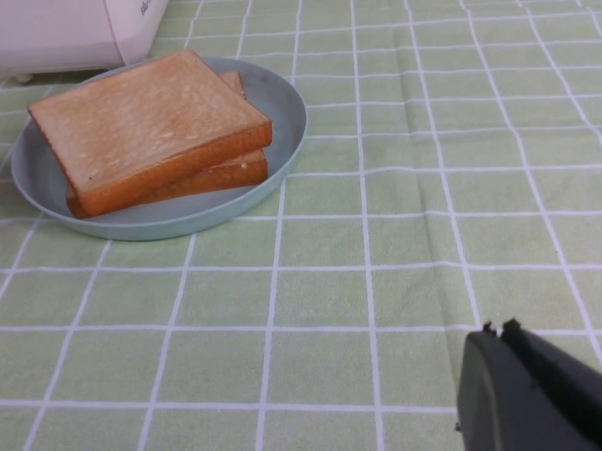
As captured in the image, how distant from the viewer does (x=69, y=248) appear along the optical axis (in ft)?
1.033

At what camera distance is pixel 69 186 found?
32.2cm

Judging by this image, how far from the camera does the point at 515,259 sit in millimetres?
290

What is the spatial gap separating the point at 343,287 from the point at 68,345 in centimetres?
13.5

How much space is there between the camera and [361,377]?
0.806 ft

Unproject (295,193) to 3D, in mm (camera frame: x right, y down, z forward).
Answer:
(-3, -19, 338)

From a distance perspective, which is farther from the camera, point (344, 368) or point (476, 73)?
point (476, 73)

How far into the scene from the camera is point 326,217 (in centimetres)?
32.1

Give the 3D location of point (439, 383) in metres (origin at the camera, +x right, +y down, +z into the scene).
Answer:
(0.058, 0.067, 0.242)

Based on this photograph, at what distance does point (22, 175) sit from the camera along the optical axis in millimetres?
338

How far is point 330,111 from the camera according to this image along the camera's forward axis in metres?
0.400

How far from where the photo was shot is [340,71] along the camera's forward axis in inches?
17.32

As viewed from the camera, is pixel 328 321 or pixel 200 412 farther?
pixel 328 321

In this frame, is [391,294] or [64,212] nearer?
[391,294]

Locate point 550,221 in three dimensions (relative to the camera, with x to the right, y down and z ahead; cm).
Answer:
(13.1, -0.2, 30.8)

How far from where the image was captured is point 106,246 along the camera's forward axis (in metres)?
0.314

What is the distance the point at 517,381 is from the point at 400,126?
305 mm

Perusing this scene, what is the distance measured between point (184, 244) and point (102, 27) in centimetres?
19.0

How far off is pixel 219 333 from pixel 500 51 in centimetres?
31.8

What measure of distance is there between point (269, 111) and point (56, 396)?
0.754 ft

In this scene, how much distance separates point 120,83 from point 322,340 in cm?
22.7

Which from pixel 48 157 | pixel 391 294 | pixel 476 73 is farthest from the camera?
pixel 476 73

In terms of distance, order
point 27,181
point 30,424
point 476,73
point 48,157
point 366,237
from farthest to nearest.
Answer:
point 476,73 → point 48,157 → point 27,181 → point 366,237 → point 30,424
